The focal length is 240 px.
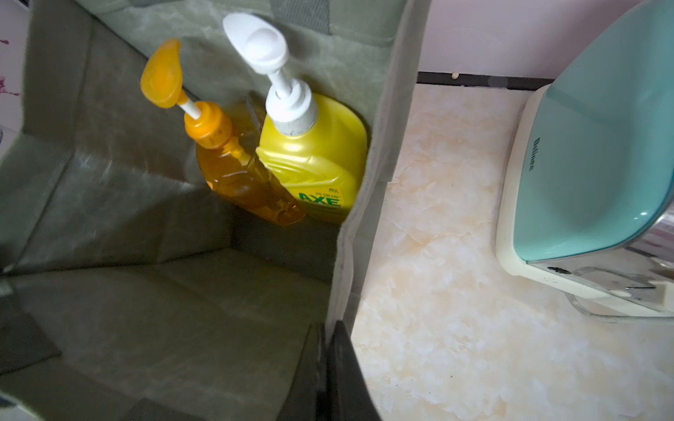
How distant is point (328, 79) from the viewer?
0.161 metres

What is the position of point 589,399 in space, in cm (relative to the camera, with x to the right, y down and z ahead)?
(31.1, 21.8, 28.1)

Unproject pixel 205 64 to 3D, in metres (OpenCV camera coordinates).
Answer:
(-0.096, -0.101, 0.184)

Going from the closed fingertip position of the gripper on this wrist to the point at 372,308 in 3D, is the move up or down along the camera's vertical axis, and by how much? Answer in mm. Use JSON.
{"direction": "down", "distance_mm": 94}

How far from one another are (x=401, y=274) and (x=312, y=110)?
273 millimetres

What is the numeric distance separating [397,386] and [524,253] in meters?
0.228

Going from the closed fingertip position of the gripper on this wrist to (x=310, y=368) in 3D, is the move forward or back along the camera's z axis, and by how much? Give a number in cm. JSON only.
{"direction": "back", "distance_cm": 2.7}

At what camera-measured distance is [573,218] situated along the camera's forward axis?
22.3 centimetres

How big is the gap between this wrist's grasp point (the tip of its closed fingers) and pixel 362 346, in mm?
283

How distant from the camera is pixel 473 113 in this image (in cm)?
39.7

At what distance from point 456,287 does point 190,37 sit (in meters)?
0.393

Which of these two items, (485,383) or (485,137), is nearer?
(485,383)

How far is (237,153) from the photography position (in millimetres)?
220

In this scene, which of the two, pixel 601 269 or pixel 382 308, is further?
pixel 382 308

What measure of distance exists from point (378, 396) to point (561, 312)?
0.853ft

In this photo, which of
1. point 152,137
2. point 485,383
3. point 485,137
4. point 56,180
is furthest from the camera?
point 485,137

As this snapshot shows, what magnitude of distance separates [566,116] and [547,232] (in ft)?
0.458

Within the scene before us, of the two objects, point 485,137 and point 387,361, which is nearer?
point 387,361

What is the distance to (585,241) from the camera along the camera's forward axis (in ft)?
0.691

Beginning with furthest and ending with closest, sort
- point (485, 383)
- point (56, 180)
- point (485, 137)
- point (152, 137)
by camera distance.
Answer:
point (485, 137) → point (485, 383) → point (152, 137) → point (56, 180)

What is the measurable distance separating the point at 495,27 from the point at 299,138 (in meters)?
0.402

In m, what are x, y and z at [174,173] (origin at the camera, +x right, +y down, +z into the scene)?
(-0.163, -0.028, 0.251)

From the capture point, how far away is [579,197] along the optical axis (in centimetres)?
22.4

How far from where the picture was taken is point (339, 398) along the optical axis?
60mm

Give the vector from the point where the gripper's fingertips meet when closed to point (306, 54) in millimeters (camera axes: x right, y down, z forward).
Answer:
(-14, -135, 49)

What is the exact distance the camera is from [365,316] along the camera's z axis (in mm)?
345

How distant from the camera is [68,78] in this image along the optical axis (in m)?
0.150
